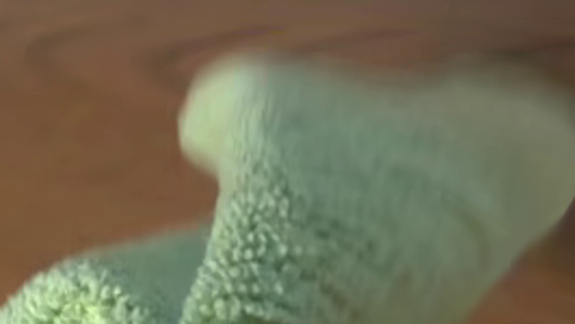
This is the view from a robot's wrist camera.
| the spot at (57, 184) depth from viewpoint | 513 millimeters. |
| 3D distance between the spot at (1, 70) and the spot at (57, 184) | 132 millimeters. |
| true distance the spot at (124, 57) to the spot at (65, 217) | 140 millimeters. |
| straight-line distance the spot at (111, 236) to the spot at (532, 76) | 301 millimeters. |
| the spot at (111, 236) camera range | 488 millimeters. |
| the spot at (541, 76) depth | 488 millimeters. |
